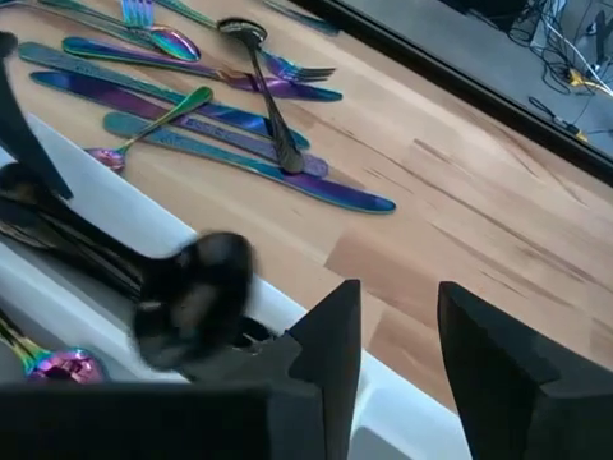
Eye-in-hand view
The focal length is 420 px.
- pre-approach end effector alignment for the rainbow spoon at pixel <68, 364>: 15 centimetres left; 8 centimetres down
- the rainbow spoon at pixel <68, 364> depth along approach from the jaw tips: 7 centimetres
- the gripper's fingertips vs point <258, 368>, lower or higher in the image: higher
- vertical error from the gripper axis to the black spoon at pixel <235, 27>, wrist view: 10 centimetres up
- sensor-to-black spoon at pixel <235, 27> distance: 40 centimetres
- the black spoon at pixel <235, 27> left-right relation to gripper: left
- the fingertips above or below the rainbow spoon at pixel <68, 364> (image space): above
